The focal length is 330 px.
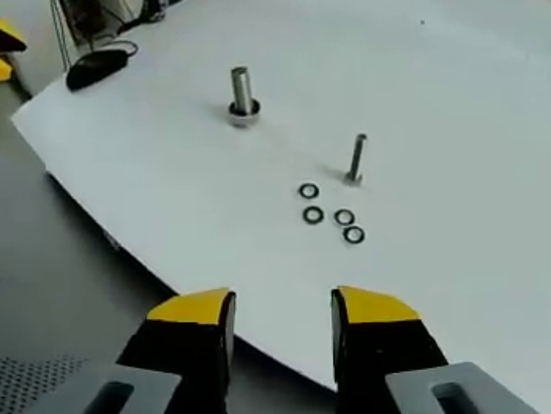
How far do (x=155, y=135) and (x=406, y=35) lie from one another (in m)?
0.436

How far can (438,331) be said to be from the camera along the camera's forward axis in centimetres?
23.5

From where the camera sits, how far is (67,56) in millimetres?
1609

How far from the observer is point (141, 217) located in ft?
1.011

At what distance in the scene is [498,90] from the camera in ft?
1.287

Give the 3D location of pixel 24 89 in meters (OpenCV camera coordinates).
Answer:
(-1.702, -0.702, 1.666)

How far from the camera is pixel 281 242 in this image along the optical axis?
0.290m

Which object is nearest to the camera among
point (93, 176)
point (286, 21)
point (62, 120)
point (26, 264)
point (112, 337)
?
point (112, 337)

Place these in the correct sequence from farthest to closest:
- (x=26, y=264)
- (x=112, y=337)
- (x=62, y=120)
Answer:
1. (x=62, y=120)
2. (x=26, y=264)
3. (x=112, y=337)

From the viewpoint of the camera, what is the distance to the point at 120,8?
1.935m

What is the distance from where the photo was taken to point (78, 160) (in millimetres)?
353

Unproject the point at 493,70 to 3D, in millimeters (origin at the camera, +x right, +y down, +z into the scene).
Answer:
(359, -203, 422)

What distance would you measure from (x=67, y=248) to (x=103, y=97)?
0.247 metres

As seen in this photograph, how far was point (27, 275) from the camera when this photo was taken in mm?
271

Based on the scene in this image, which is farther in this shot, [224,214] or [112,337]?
[224,214]

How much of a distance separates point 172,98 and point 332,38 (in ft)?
0.885

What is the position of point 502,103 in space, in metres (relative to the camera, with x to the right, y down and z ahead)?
(0.328, -0.131, 0.378)

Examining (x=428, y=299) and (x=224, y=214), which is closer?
(x=428, y=299)

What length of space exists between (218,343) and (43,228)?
32.6 cm

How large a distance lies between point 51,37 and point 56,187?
1.817m

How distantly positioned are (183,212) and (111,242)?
0.266 ft

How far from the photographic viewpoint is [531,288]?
239mm
